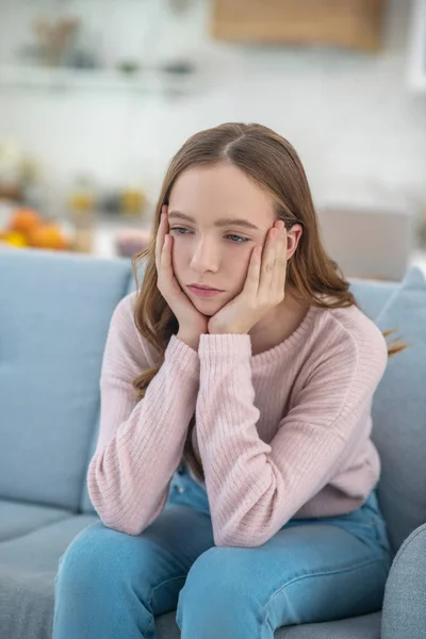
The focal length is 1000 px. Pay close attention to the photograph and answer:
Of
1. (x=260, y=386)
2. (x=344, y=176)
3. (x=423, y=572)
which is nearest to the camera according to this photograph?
(x=423, y=572)

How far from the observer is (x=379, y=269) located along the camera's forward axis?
2.78 metres

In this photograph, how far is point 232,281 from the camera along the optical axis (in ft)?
5.03

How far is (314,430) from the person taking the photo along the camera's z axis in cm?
147

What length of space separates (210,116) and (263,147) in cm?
425

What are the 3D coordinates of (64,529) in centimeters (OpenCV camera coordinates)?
(-28, 40, 191)

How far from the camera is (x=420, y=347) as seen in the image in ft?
6.03

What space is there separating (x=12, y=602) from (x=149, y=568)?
290 millimetres

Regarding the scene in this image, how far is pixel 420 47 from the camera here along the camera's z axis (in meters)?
4.93

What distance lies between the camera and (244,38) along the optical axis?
5180 millimetres

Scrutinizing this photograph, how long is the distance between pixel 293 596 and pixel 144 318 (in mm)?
512

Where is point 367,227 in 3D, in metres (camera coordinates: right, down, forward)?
(0.45, -0.26, 2.87)

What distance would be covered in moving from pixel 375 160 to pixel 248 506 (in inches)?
163

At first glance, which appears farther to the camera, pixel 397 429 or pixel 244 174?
pixel 397 429

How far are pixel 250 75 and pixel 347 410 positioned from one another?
169 inches

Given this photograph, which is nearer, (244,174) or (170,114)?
(244,174)

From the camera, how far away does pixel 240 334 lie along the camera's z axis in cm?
151

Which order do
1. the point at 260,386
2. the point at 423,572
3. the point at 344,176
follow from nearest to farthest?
the point at 423,572, the point at 260,386, the point at 344,176

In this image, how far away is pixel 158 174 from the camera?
19.0ft

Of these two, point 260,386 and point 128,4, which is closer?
point 260,386

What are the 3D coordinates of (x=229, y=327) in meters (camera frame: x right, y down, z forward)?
(0.02, 0.01, 1.51)

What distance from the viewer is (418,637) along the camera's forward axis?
4.39 feet

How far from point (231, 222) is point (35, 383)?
2.66ft
